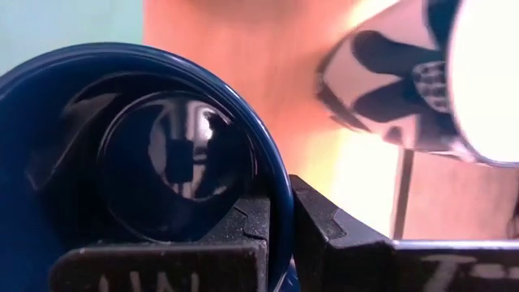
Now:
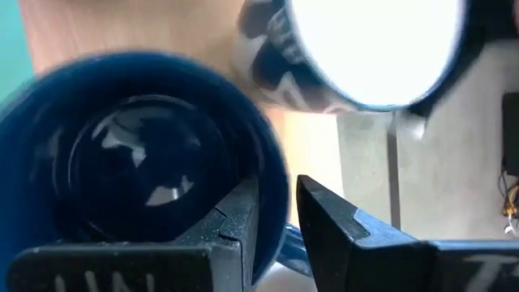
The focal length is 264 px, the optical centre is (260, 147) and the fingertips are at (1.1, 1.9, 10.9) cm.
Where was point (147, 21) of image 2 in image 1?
[250, 26]
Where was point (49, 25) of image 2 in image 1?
[167, 21]
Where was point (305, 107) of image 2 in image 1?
[411, 143]
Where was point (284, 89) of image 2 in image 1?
[396, 125]
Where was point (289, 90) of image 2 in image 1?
[403, 127]
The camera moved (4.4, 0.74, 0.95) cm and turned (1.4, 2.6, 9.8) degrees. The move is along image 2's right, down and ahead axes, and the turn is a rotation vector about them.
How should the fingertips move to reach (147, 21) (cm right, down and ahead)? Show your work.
In image 1: (250, 26)
Lens distortion: small
With the camera's turn undone = (250, 26) rotated by (-1.4, -2.6, -9.8) degrees = (218, 38)
Shift in x = 218 - 147 = 71 px
Pixels from centre = 218 - 260 = -42 px
Depth = (focal length * move right - pixels from centre * move ahead) / shift = (264 * 4.4 - (-42) * 0.95) / 71 = (1161.6 - (-39.9)) / 71 = 1201.5 / 71 = 16.9 cm
Right of the camera = (x - centre x) * depth / focal length = (147 - 260) * 16.9 / 264 = -7.2 cm
Down from the camera = (y - centre y) * depth / focal length = (21 - 147) * 16.9 / 264 = -8.1 cm
Offset = (right, down, depth) - fingertips = (-7.2, -8.1, 16.9) - (1.1, 1.9, 10.9) = (-8.3, -10.0, 6.0) cm
If I closed now, would that point be between the fingertips? no
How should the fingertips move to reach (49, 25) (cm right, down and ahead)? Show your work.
In image 1: (167, 21)
Lens distortion: small
With the camera's turn undone = (167, 21) rotated by (-1.4, -2.6, -9.8) degrees = (135, 45)
Shift in x = 135 - 49 = 86 px
Pixels from centre = 135 - 260 = -125 px
Depth = (focal length * move right - pixels from centre * move ahead) / shift = (264 * 4.4 - (-125) * 0.95) / 86 = (1161.6 - (-118.75)) / 86 = 1280.35 / 86 = 14.9 cm
Right of the camera ≈ -12.1 cm
Down from the camera ≈ -7.0 cm
Offset = (right, down, depth) - fingertips = (-12.1, -7.0, 14.9) - (1.1, 1.9, 10.9) = (-13.2, -8.9, 4.0) cm
If I closed now, would that point be between the fingertips? no
